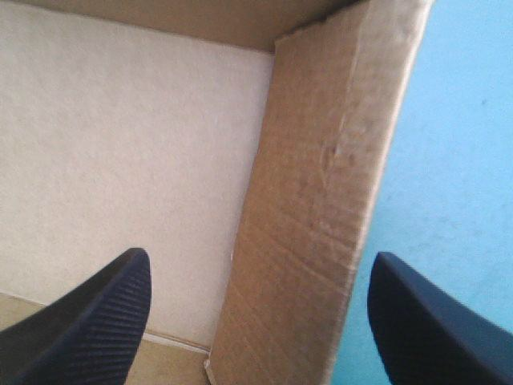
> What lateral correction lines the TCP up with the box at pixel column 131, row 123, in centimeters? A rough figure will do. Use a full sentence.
In the left-right direction, the box at pixel column 131, row 123 is displaced from the claw by 8 cm left.
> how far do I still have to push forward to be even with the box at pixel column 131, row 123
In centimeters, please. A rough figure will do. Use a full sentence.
Along the gripper's pointing direction, the box at pixel column 131, row 123 lies ahead of the fingertips by 13 cm.
